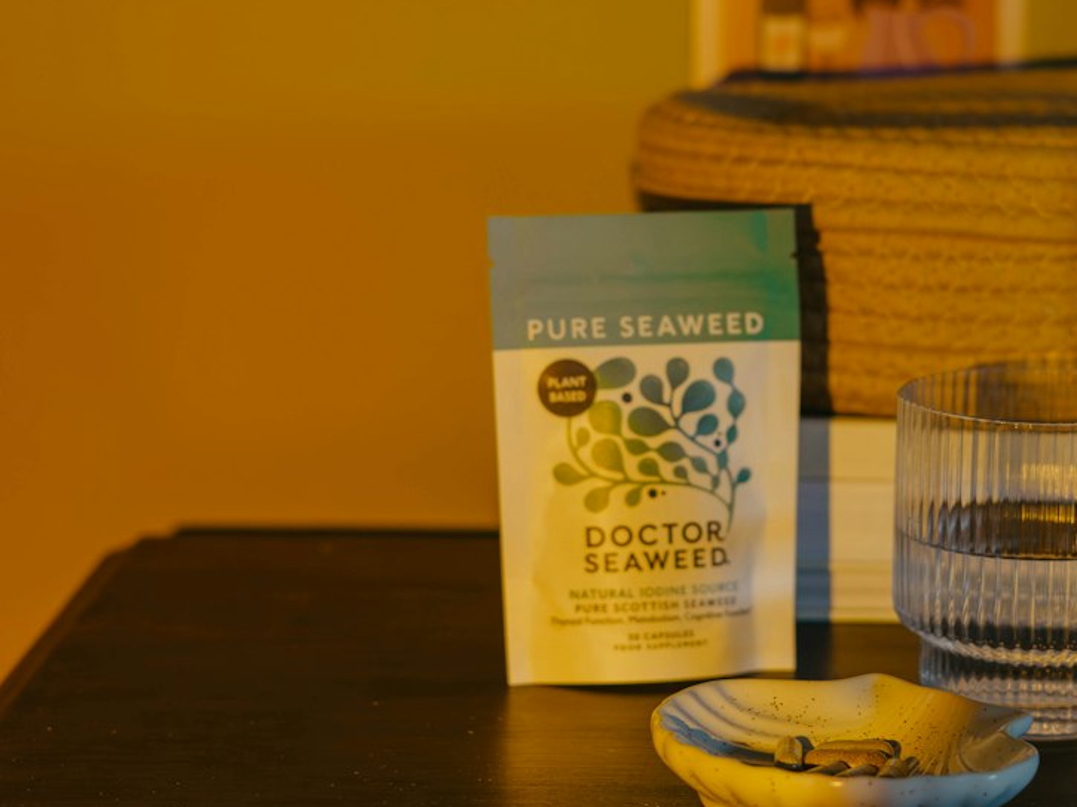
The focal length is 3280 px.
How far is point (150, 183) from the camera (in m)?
1.198
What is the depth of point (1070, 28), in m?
1.188
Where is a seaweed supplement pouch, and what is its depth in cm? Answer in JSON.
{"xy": [645, 443], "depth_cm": 97.6}
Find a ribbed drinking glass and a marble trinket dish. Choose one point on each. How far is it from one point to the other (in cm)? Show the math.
Ribbed drinking glass: at (1040, 537), depth: about 94.6 cm
Marble trinket dish: at (843, 760), depth: about 89.6 cm
Offset in the image plane: about 8.2 cm
Depth offset = 94.6 - 89.6 = 5.0 cm
Distance = sqrt(offset in the image plane^2 + depth offset^2) = sqrt(8.2^2 + 5.0^2) = 9.6 cm
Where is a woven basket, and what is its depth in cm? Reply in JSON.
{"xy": [1021, 220], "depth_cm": 101.6}
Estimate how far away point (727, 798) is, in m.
0.887
